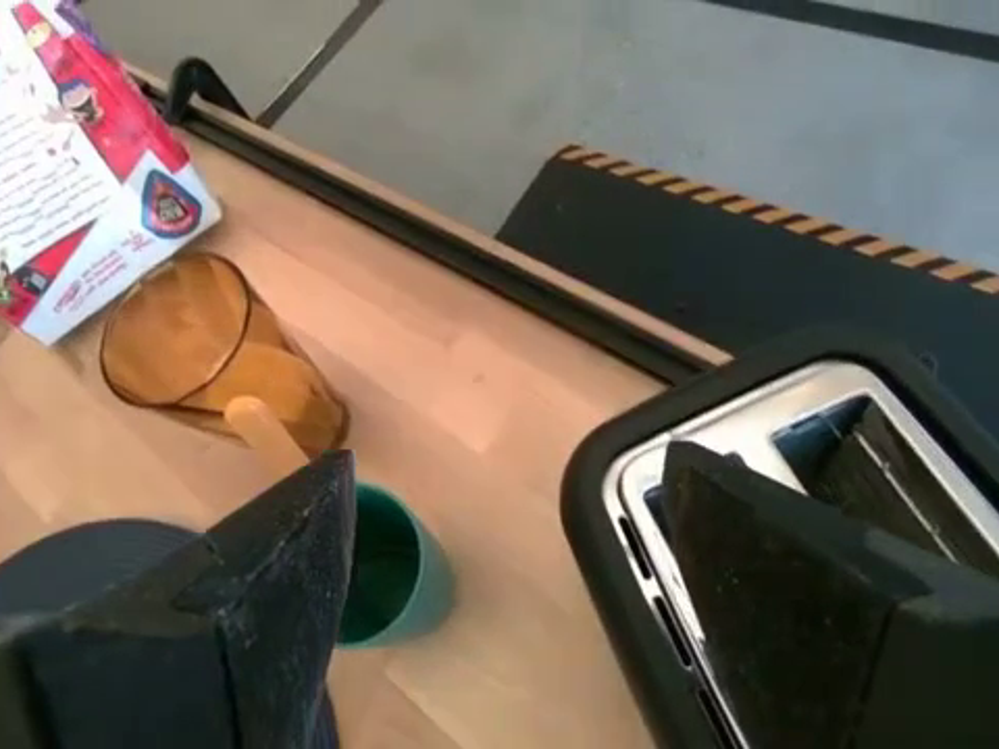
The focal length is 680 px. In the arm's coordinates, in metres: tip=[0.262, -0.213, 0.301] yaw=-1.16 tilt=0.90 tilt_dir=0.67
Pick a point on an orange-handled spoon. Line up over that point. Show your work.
Orange-handled spoon: at (263, 425)
Going straight down, the gripper lands at: (597, 615)
Offset right in the image ~ -0.136 m
Offset up in the image ~ 0.088 m
Image right, in the arm's axes = (cos(yaw), sin(yaw)) = (cos(-1.16), sin(-1.16)) = (0.399, -0.917)
Image up, in the arm's axes = (-sin(yaw), cos(yaw)) = (0.917, 0.399)
Move = offset right * image right + offset up * image up = -0.136 * (0.399, -0.917) + 0.088 * (0.917, 0.399) = (0.026, 0.160) m
Goal = tip + move = (0.262, -0.213) + (0.026, 0.160) = (0.288, -0.053) m
Length of the move = sqrt(0.026**2 + 0.160**2) = 0.162 m
Lined up before the move (within 0.02 m)? 0.162 >= 0.02, so no
